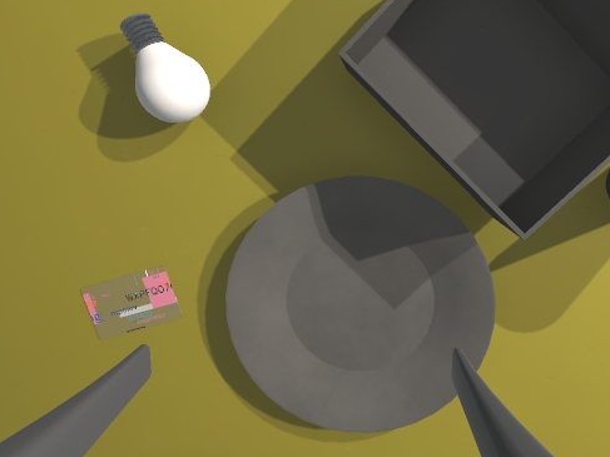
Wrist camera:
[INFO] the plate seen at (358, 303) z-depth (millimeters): 418
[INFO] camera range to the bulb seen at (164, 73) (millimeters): 351
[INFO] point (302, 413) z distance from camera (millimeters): 430
